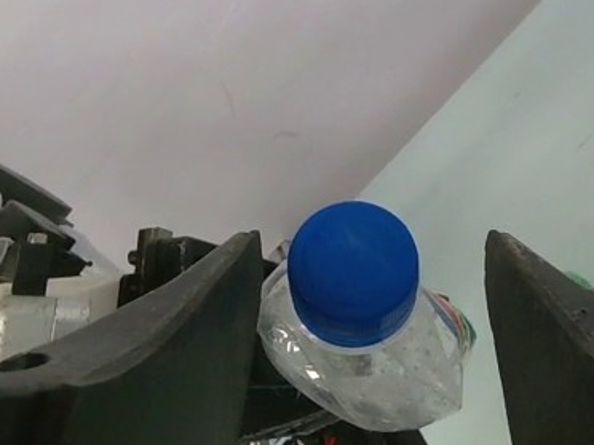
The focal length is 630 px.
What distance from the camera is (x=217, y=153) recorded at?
84.7cm

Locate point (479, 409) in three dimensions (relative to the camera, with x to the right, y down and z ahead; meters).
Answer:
(0.163, 0.166, 0.552)

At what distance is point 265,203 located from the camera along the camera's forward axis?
0.90 metres

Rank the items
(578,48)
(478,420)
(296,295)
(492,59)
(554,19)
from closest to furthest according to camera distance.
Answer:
(296,295), (478,420), (578,48), (554,19), (492,59)

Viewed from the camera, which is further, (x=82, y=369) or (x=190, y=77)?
(x=190, y=77)

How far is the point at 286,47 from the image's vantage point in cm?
79.9

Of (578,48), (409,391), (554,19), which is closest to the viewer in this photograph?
(409,391)

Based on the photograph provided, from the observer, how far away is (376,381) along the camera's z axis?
0.18 m

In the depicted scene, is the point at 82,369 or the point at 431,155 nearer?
the point at 82,369

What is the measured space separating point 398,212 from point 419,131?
5.47 inches

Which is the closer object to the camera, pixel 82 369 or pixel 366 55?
pixel 82 369

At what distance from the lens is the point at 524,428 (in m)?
0.10

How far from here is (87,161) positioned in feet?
2.65

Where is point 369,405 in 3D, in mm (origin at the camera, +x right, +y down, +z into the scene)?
(22, 54, 186)

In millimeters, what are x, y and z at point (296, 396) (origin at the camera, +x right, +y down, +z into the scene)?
(1, 69, 256)

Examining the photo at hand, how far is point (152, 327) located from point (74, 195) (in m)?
0.78

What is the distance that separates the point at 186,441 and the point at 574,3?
2.644 feet

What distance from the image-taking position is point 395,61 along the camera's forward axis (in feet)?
2.77

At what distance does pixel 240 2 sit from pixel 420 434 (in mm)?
530

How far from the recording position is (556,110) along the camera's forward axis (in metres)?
0.67

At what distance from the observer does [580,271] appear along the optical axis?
54.1 centimetres

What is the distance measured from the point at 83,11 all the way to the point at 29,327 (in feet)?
2.03

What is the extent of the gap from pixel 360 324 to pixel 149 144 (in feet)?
2.35
